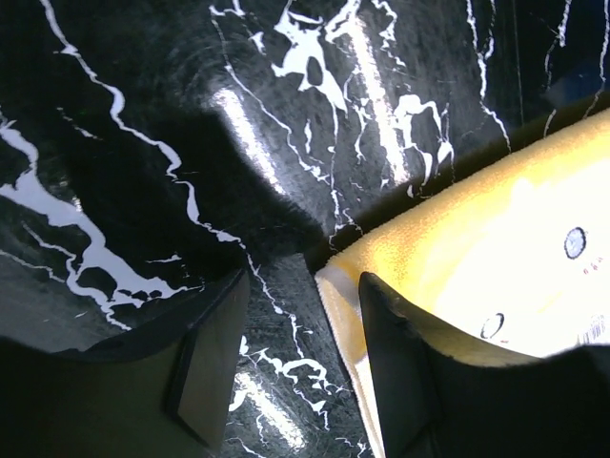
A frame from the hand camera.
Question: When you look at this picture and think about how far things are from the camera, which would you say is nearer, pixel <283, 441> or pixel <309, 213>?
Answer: pixel <309, 213>

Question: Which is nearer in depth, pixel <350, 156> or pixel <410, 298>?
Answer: pixel <350, 156>

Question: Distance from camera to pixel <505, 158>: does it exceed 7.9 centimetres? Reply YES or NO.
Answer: YES

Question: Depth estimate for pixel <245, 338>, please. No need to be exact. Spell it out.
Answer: sixteen centimetres

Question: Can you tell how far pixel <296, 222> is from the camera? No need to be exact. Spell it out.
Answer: fifteen centimetres

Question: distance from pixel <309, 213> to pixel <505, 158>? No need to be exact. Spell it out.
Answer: eleven centimetres

